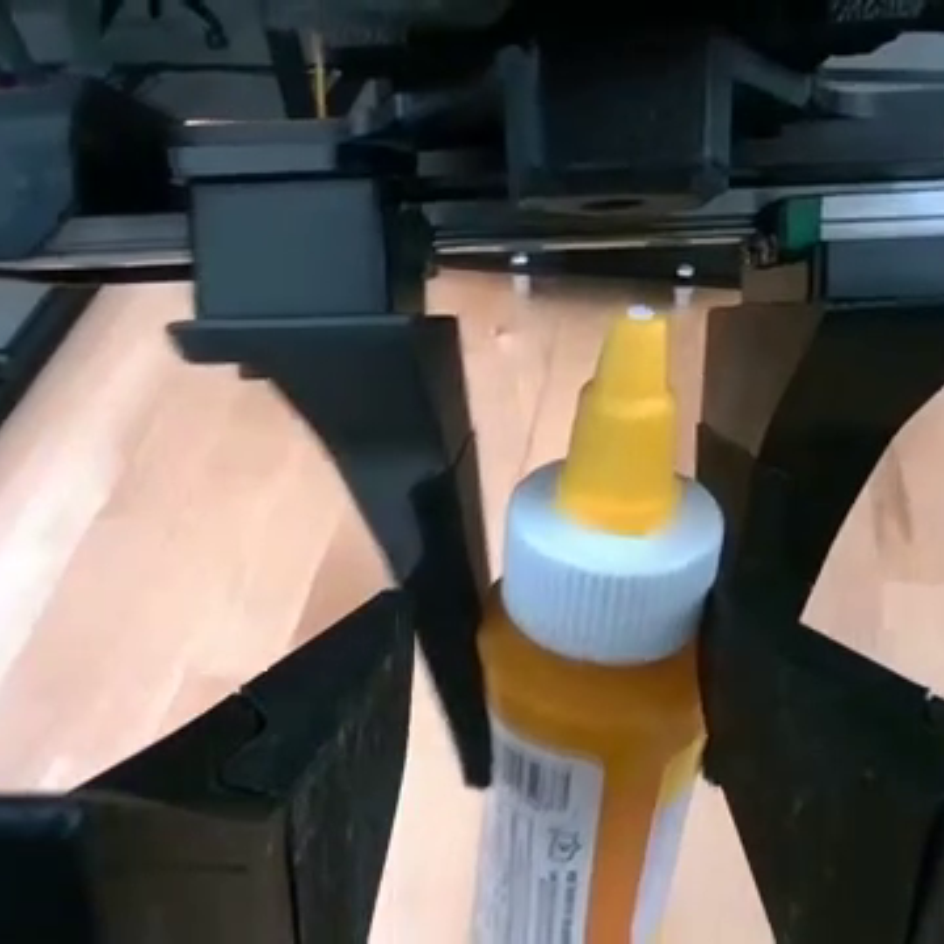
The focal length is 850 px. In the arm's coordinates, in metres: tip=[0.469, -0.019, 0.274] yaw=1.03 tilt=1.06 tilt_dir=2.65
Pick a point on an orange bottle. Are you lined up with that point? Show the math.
Orange bottle: pixel (614, 523)
Where the gripper would land if lowered vertically: (563, 628)
Error right in the picture ≈ 0.007 m
Error up in the picture ≈ 0.005 m
Picture right, in the arm's axes = (cos(yaw), sin(yaw)) = (cos(1.03), sin(1.03)) = (0.515, 0.857)
Picture up, in the arm's axes = (-sin(yaw), cos(yaw)) = (-0.857, 0.515)
Move = error right * picture right + error up * picture up = 0.007 * (0.515, 0.857) + 0.005 * (-0.857, 0.515) = (-0.001, 0.009) m
New position = tip + move = (0.469, -0.019) + (-0.001, 0.009) = (0.468, -0.010) m
Distance to move = sqrt((-0.001)^2 + 0.009^2) = 0.009 m
Lined up (within 0.02 m)? 0.009 < 0.02, so yes
